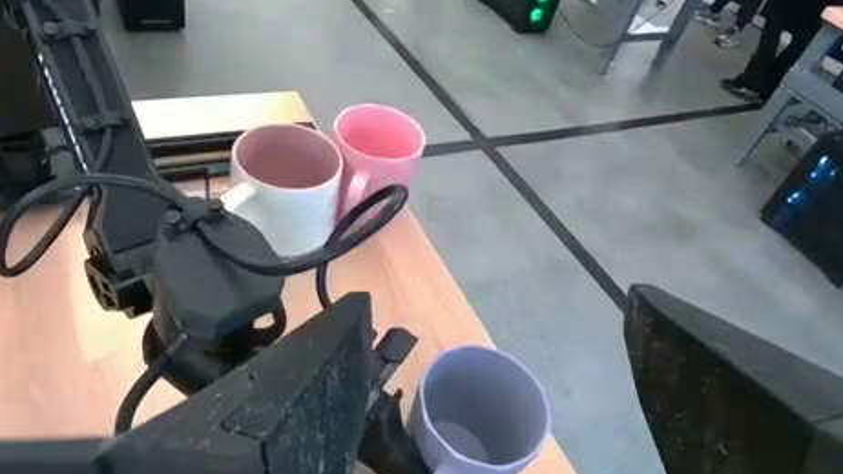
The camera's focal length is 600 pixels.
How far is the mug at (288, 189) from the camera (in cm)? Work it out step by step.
Actual size ≈ 9.6 cm
Edge pixels: (230, 175), (337, 202)
Size in pixels = √((337 - 230)² + (202 - 175)²) = 110 px
Distance from the camera = focal length · actual size / size in pixels = 600 · 9.6 / 110 = 52.4 cm
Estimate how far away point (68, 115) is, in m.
0.372
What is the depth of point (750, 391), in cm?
7.0
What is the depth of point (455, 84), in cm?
318.4
